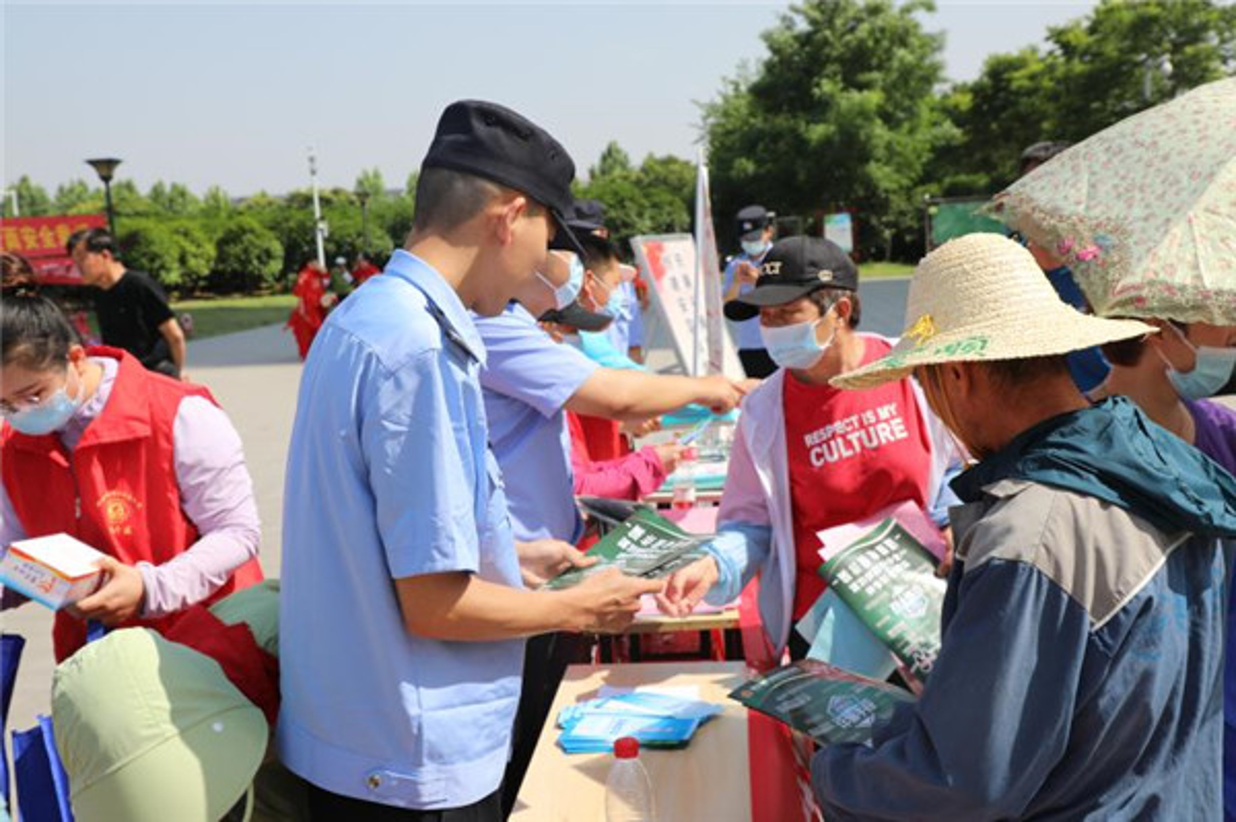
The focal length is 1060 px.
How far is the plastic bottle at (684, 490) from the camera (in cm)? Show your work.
Endpoints: (690, 445), (682, 509)
True size: about 28.8 cm
Size in the image = sqrt((690 - 682)^2 + (509 - 445)^2) = 64 px
Distance = focal length * true size / size in the image = 1060 * 28.8 / 64 = 477.0 cm
